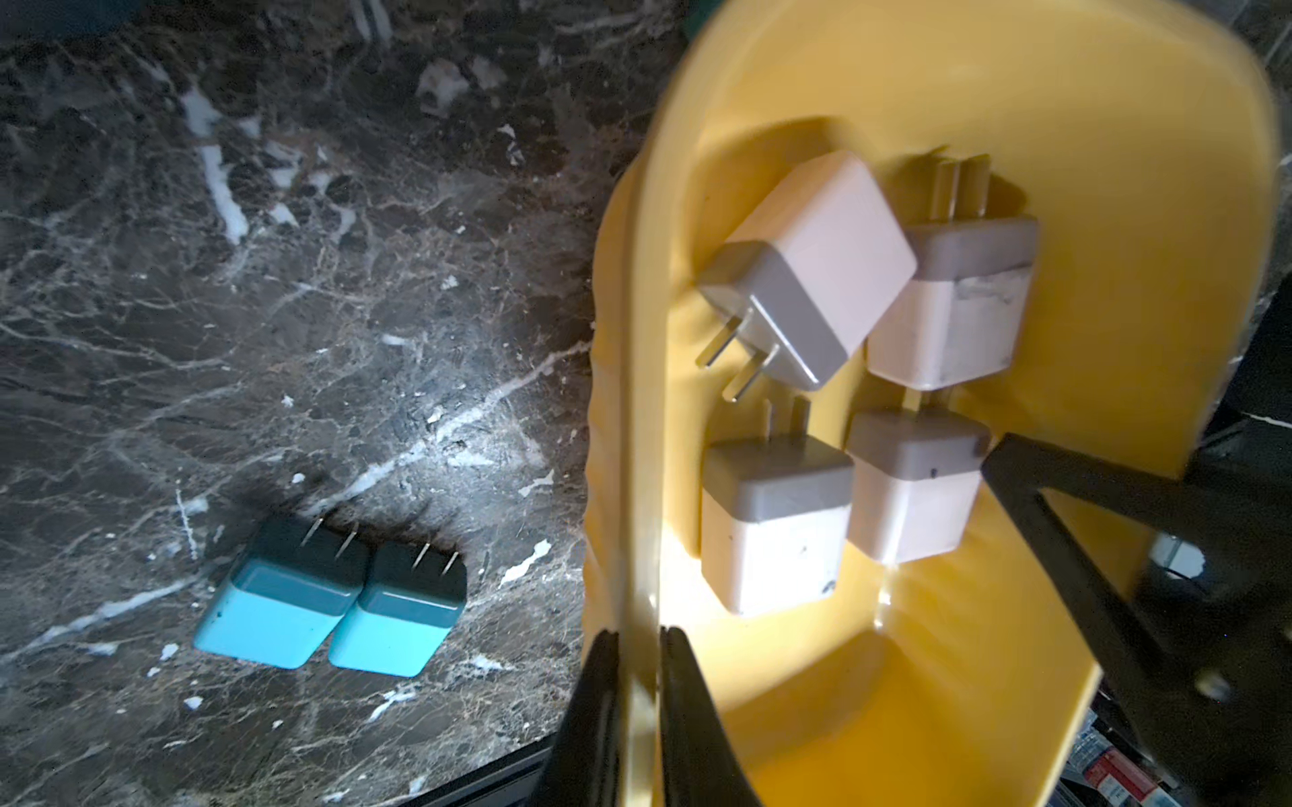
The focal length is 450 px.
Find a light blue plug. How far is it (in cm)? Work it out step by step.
Location: (406, 612)
Edges: (362, 593), (446, 636)
Size in the image = √((446 - 362)² + (636 - 593)²) = 94 px
Physical size ≈ 3.9 cm
Distance = focal length × physical size / size in the image = 450 × 3.9 / 94 = 18.7 cm
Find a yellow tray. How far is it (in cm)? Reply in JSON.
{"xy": [908, 690], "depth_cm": 18.6}
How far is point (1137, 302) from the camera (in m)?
0.112
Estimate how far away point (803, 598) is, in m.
0.132
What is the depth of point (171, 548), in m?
0.172
